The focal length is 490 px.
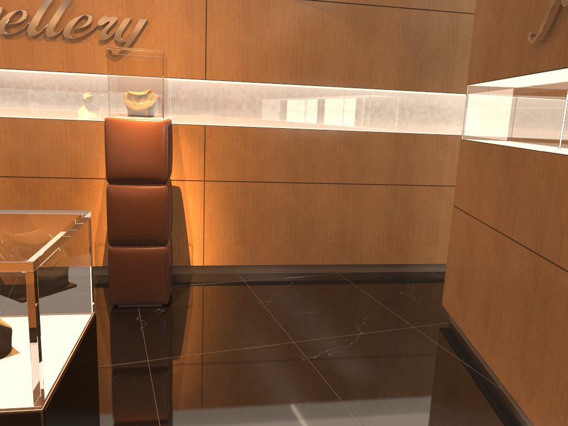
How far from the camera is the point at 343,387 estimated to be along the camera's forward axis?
293 cm

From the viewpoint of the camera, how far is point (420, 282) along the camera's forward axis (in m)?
4.88

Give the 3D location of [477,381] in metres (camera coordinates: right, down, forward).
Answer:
(1.21, 1.05, 3.07)

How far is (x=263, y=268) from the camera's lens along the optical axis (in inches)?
194

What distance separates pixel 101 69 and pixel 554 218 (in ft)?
12.1

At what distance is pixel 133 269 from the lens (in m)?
3.85

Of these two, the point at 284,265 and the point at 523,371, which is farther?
the point at 284,265

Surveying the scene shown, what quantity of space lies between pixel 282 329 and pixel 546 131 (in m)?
2.21

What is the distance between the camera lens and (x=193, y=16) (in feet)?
14.2

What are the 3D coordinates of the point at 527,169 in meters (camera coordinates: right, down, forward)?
(1.32, -0.24, 2.67)

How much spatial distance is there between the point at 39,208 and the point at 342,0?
10.9 ft

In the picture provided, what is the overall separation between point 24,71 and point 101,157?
37.0 inches

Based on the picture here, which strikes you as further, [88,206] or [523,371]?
[88,206]

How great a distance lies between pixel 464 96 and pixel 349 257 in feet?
6.42

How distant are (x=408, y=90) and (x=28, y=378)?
431 cm

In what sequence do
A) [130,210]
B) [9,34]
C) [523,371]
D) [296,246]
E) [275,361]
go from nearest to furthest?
[523,371] → [275,361] → [130,210] → [9,34] → [296,246]

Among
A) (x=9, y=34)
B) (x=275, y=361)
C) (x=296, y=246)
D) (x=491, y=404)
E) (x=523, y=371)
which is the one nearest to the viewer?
(x=523, y=371)

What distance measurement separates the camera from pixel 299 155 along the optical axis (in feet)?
15.5

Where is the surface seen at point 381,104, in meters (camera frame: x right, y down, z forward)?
(0.94, -1.05, 4.74)

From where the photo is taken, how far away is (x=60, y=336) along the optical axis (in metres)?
1.35

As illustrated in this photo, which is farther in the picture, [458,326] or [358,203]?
[358,203]

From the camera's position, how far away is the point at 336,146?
15.6ft

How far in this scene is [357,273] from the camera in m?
5.07
